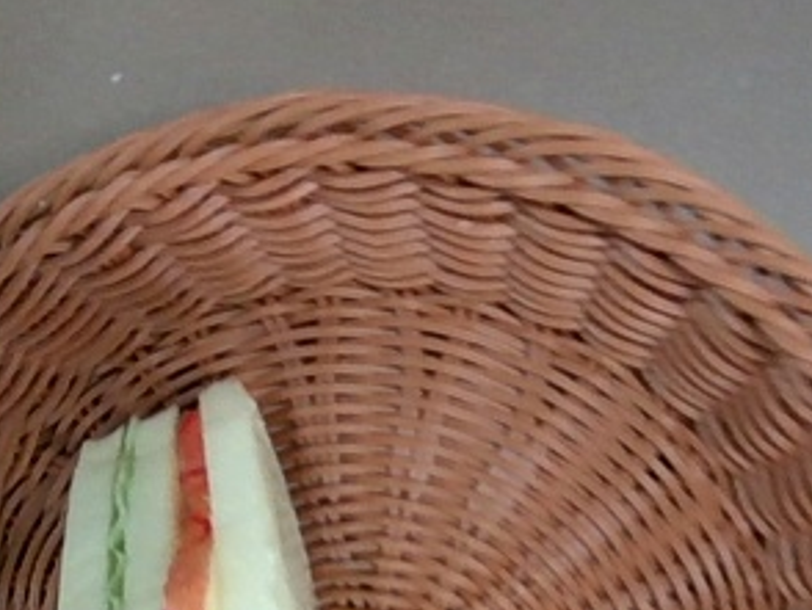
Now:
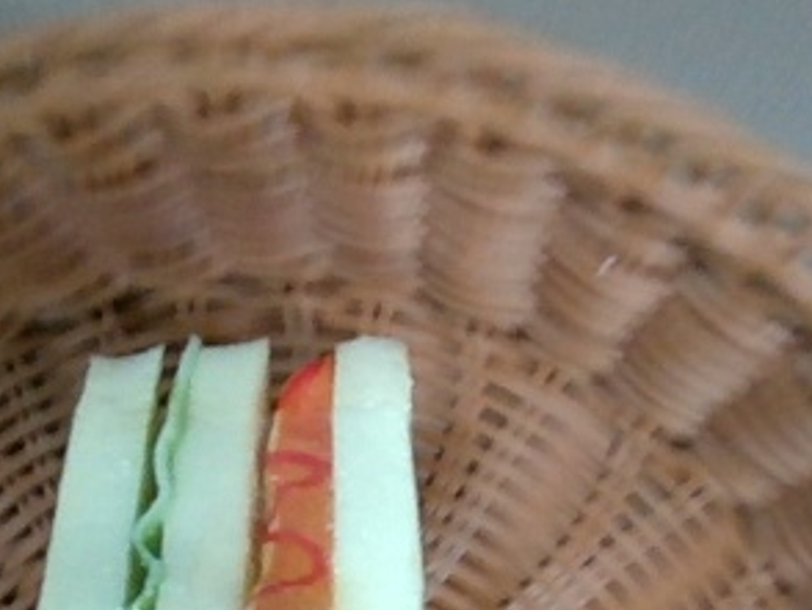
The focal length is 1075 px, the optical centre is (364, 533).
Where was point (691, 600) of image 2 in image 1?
[614, 450]
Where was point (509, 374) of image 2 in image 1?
[435, 320]
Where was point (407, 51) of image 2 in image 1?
[281, 127]
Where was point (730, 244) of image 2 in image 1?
[531, 193]
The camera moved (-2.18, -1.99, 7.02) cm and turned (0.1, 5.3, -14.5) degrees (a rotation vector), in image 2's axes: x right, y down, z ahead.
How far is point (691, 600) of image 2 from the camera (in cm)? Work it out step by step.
Match in image 1: (614, 450)
Lens distortion: small
With the camera's turn undone = (614, 450) rotated by (-0.1, -5.3, 14.5) degrees = (524, 505)
Parallax in x = 524 − 691 = -167 px
Pixels from centre = 524 − 364 = 160 px
Depth = (focal length × move right − pixels from centre × move ahead) / parallax = (1075 × (-2.18) − 160 × 7.02) / (-167) = (-2343.5 − 1123.2) / (-167) = -3466.7 / (-167) = 20.8 cm
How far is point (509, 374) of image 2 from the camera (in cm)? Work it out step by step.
Match in image 1: (435, 320)
Lens distortion: small
With the camera's turn undone = (435, 320) rotated by (-0.1, -5.3, 14.5) degrees = (387, 335)
Parallax in x = 387 − 509 = -122 px
Pixels from centre = 387 − 364 = 23 px
Depth = (focal length × move right − pixels from centre × move ahead) / parallax = (1075 × (-2.18) − 23 × 7.02) / (-122) = (-2343.5 − 161.46) / (-122) = -2504.96 / (-122) = 20.5 cm
